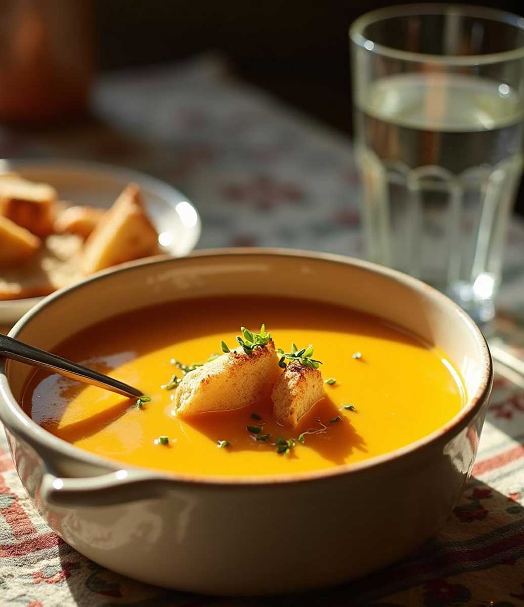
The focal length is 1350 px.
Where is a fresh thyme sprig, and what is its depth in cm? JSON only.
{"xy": [249, 340], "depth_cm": 46.2}
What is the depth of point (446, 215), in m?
0.65
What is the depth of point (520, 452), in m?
0.51
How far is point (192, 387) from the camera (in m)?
0.45
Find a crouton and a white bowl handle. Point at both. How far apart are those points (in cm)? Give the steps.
Crouton: at (228, 382), depth ≈ 44.9 cm
White bowl handle: at (101, 489), depth ≈ 38.7 cm
Difference across the image ≈ 4.4 cm
Depth difference = 44.9 - 38.7 = 6.2 cm
Total distance = √(difference across the image² + depth difference²) = √(4.4² + 6.2²) = 7.6 cm
